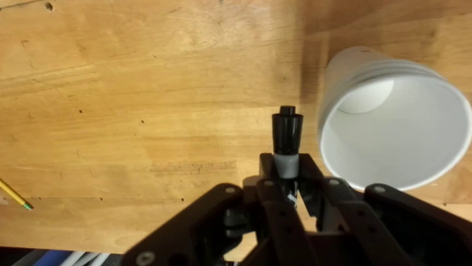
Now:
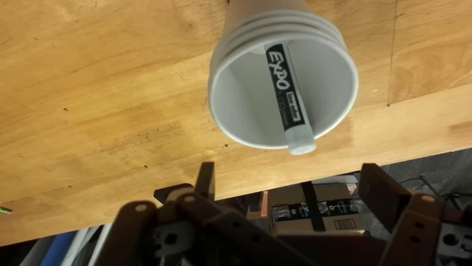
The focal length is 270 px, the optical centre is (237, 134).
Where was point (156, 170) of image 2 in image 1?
hidden
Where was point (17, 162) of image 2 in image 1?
[71, 159]
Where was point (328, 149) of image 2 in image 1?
hidden
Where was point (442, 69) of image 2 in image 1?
out of view
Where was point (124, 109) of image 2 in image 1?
[192, 136]
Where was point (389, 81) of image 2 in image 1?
[450, 179]
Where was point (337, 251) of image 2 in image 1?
on the gripper
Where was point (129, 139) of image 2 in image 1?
[181, 167]
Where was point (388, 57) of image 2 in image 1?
hidden
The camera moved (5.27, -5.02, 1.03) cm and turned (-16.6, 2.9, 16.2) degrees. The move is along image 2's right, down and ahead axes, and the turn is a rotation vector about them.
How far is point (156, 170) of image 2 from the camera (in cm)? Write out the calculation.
In image 1: hidden, so can't triangulate
Depth by eye: about 44.7 cm
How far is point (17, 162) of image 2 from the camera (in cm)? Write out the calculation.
In image 1: (71, 159)
Lens distortion: small
Without the rotation = (71, 159) rotated by (16.6, -2.9, -16.2) degrees = (56, 130)
Shift in x = 56 - 17 = 39 px
Pixels from centre = 56 - 237 = -181 px
Depth = (focal length * move right - pixels from centre * move ahead) / shift = (270 * 5.27 - (-181) * 1.03) / 39 = (1422.9 - (-186.43)) / 39 = 1609.33 / 39 = 41.3 cm
